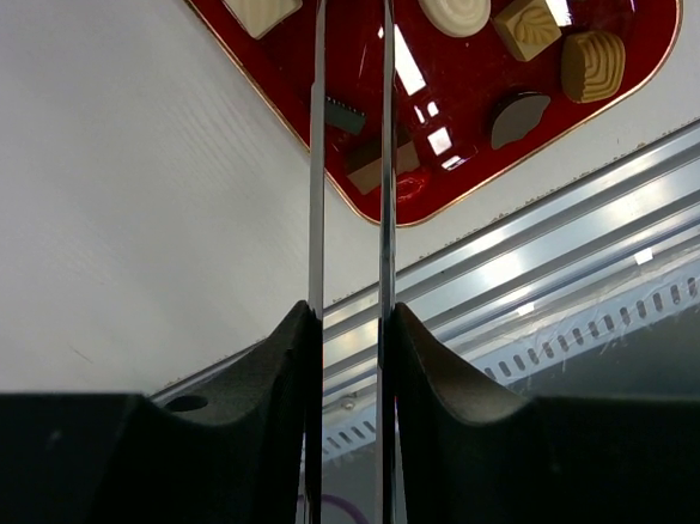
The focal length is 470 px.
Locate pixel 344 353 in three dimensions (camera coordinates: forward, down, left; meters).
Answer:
(0.316, 0.061, 0.004)

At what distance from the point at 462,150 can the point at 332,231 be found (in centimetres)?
8.3

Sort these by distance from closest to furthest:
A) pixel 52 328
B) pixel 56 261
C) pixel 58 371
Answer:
pixel 56 261 → pixel 52 328 → pixel 58 371

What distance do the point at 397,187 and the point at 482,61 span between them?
71 mm

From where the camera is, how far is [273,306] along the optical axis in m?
0.294

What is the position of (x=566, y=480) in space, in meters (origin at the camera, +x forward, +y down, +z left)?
(0.031, 0.014, -0.014)

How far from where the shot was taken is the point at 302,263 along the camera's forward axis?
27.7 cm

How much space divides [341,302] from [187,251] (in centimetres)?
9.6

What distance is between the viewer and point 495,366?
0.331 meters

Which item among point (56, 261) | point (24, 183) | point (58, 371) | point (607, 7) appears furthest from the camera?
point (58, 371)

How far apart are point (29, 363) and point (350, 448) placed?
0.232 m

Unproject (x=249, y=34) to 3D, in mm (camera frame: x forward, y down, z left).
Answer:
(203, -99, 44)

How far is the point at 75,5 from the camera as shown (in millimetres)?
199

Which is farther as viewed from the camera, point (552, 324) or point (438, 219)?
point (552, 324)

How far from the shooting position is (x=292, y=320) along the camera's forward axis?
0.127m

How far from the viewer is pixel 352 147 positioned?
23.3cm

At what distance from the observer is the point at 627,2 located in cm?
20.1

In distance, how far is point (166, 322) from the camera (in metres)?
0.296

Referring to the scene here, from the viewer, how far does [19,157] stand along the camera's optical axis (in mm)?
234

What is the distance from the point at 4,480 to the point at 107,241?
0.846ft

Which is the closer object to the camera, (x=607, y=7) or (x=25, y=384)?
(x=607, y=7)

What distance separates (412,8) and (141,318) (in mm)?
233

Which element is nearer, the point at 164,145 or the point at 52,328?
the point at 164,145
